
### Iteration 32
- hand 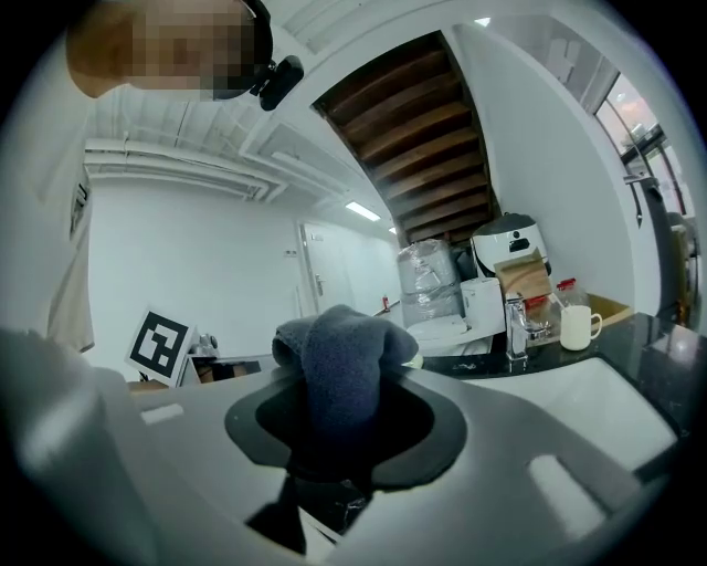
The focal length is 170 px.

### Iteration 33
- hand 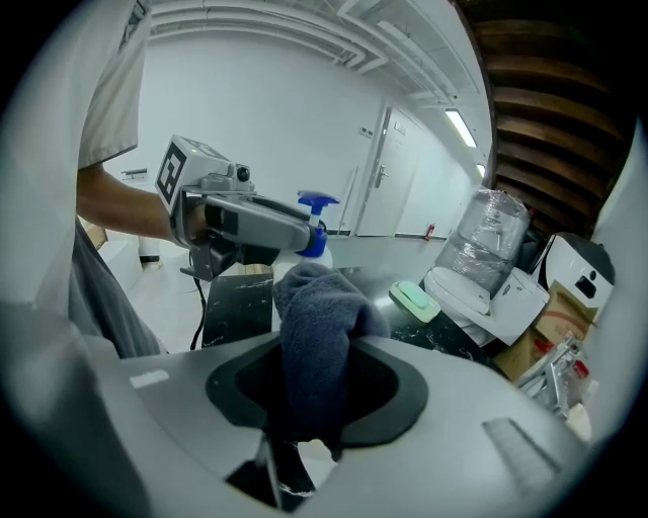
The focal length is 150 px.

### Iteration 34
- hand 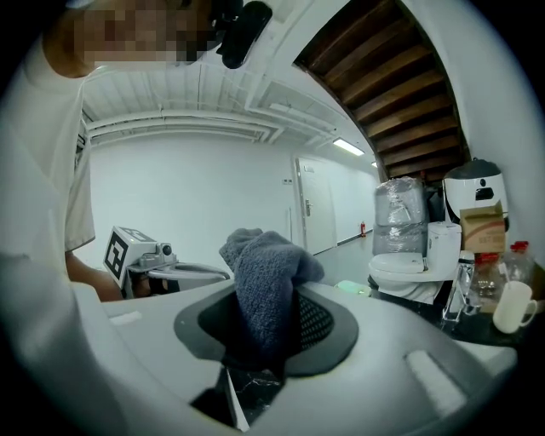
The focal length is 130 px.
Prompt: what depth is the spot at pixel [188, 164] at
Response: 1.6 m.

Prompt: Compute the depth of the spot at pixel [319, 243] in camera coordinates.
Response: 2.6 m.

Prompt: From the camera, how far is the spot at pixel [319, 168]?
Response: 2.7 m.

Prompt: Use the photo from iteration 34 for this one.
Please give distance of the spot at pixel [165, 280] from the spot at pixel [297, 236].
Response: 2.3 m.

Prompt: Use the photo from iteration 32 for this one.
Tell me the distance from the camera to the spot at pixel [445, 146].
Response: 1.2 m.

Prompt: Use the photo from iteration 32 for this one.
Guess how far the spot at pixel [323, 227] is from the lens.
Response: 2.9 m.

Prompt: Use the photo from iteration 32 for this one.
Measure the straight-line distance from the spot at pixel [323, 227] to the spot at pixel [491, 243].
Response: 2.5 m.

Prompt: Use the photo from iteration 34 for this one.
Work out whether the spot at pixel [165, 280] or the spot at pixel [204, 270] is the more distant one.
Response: The spot at pixel [204, 270].

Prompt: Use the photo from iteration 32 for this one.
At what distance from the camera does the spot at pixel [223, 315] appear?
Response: 1.4 m.

